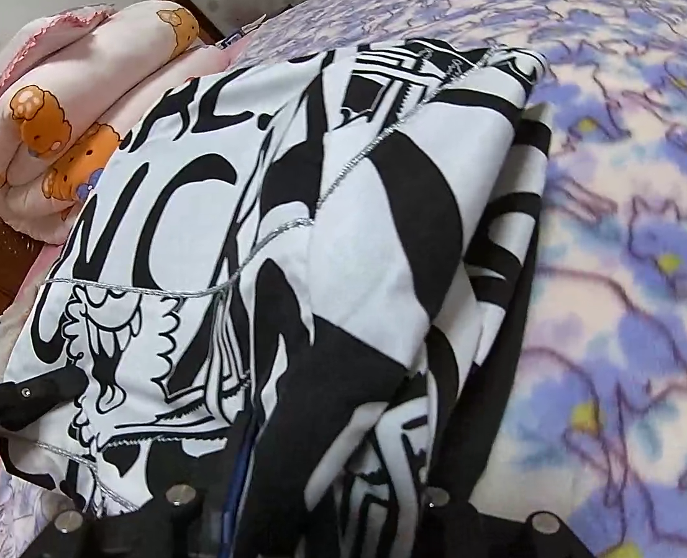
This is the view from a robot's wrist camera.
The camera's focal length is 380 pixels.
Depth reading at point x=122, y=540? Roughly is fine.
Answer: about 6 centimeters
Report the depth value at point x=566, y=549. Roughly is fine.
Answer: about 6 centimeters
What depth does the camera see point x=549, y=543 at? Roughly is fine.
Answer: about 6 centimeters
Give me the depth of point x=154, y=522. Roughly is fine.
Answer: about 7 centimeters
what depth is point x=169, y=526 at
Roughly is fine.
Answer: about 6 centimeters
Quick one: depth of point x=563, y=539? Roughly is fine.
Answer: about 6 centimeters
